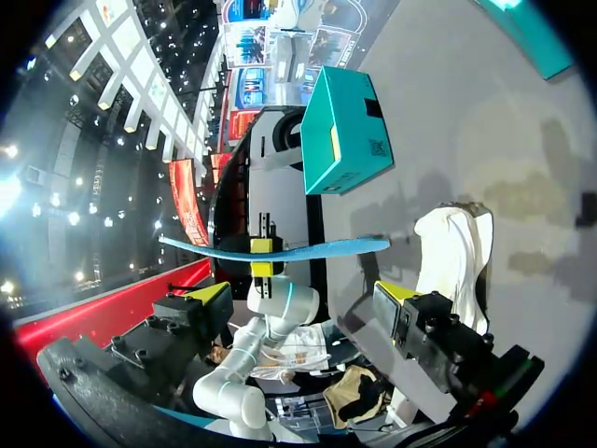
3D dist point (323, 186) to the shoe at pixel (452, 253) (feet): 1.6
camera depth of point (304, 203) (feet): 9.2
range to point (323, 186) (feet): 2.0
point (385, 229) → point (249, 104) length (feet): 23.3
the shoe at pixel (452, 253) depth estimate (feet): 0.6
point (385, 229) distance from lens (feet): 1.6
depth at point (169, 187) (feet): 18.4
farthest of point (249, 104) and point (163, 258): point (249, 104)
